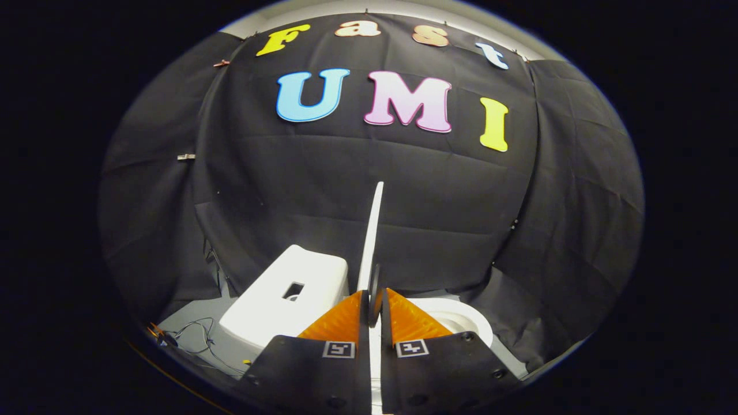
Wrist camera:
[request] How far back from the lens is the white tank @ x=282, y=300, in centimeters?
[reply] From the viewpoint of this photo, the white tank @ x=282, y=300 is 32.6 cm away.
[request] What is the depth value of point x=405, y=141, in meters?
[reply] Point x=405, y=141 lies at roughly 0.712 m from the camera.
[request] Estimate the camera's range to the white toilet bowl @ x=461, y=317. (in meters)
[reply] The estimated depth of the white toilet bowl @ x=461, y=317 from the camera is 0.499 m.
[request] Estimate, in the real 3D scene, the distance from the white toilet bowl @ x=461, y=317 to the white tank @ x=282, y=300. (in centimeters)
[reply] The real-world distance between the white toilet bowl @ x=461, y=317 and the white tank @ x=282, y=300 is approximately 58.0 cm.
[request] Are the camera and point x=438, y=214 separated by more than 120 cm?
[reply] Nope
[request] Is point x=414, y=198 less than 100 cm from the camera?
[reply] Yep
